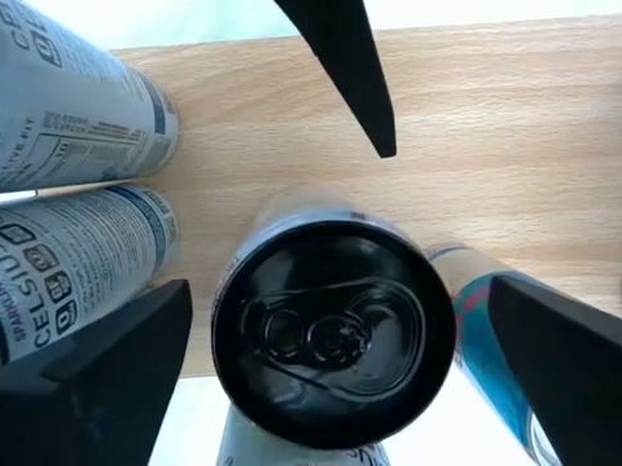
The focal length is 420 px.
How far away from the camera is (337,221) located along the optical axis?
0.291ft

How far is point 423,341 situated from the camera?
93 millimetres

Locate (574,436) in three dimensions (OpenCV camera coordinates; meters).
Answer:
(0.050, 0.039, 0.081)

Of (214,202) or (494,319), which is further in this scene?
(214,202)

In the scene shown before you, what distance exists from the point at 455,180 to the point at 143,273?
6.89 inches

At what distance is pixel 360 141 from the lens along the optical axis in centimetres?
23.6

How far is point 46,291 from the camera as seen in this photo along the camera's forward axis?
3.91 inches

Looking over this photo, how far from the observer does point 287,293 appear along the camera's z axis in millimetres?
91

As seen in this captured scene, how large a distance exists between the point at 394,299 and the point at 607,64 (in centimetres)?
23.6

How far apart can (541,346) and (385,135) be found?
56 millimetres

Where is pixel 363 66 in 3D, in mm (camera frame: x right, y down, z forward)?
(10, -31, 78)

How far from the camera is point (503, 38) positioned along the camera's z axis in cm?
23.3

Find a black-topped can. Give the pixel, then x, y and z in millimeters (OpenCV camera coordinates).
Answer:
[329,322], at (4, 20, 92)

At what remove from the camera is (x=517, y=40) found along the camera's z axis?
23.4cm

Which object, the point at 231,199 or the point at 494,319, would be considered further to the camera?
the point at 231,199

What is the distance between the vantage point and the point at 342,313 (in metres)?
0.09

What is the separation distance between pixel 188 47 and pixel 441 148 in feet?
0.49
